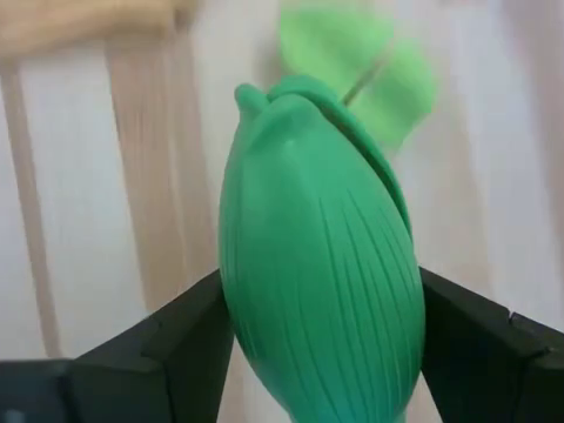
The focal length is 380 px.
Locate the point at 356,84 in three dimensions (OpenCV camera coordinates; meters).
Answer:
(0.030, -0.051, 0.155)

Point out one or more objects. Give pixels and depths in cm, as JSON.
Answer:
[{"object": "green ribbed vegetable", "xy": [315, 259], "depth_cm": 7.2}]

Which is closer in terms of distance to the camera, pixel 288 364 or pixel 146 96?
pixel 288 364

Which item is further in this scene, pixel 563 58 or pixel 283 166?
pixel 563 58

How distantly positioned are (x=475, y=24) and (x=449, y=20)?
0.02m

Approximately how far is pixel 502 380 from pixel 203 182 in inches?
5.59

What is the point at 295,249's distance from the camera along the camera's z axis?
0.07m

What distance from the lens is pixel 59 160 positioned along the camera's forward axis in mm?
166

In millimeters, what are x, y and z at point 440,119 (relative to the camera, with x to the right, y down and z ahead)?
(84, -49, 202)

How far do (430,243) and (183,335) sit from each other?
162 mm

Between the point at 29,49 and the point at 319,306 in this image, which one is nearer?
the point at 319,306

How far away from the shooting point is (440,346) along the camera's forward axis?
0.08 meters

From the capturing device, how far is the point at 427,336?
0.285ft

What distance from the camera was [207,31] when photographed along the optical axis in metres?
0.18

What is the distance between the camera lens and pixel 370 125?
160 mm

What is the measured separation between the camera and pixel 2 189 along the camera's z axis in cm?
16.2

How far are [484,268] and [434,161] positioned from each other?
0.06 metres

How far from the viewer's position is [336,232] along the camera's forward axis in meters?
0.07
